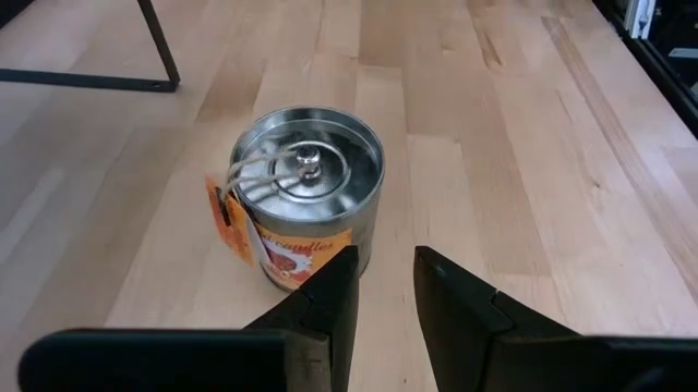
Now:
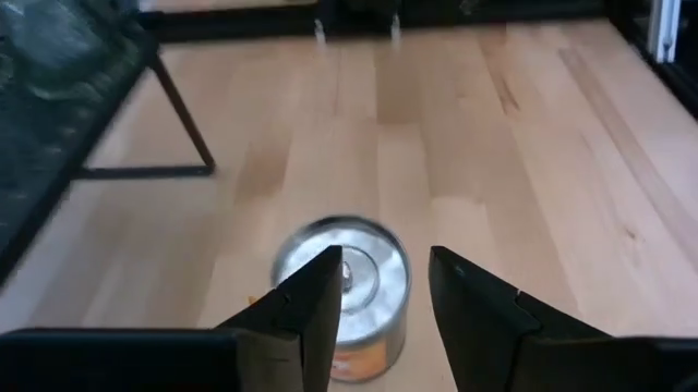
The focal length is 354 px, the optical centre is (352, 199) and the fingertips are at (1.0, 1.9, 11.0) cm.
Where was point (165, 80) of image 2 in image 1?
out of view
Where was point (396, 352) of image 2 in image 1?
[364, 262]
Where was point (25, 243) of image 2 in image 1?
out of view
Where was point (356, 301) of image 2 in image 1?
[321, 187]
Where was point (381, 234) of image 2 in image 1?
[355, 130]
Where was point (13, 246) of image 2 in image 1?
out of view
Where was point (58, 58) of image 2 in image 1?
out of view
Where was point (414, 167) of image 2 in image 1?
[393, 105]
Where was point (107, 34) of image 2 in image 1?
out of view
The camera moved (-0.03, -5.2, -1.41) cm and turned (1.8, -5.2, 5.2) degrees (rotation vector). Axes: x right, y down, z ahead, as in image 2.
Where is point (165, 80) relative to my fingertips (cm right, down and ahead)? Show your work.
In image 1: out of view, so can't triangulate
Depth: about 28.1 cm
Right of the camera: about -15.0 cm
Down from the camera: about -9.6 cm
From the fingertips = (right, down, depth) - fingertips = (-15.0, -9.6, 28.1) - (1.0, 1.9, 11.0) = (-16.0, -11.5, 17.1) cm
Would the fingertips close on that exact spot? no
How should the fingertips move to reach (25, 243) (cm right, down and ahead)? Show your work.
In image 1: out of view, so can't triangulate
Depth: about 16.3 cm
Right of the camera = (x - centre x) * depth / focal length = (25 - 352) * 16.3 / 354 = -15.1 cm
Down from the camera = (y - centre y) * depth / focal length = (243 - 199) * 16.3 / 354 = 2.0 cm
From the fingertips = (right, down, depth) - fingertips = (-15.1, 2.0, 16.3) - (1.0, 1.9, 11.0) = (-16.1, 0.1, 5.3) cm
Would the fingertips close on that exact spot? no
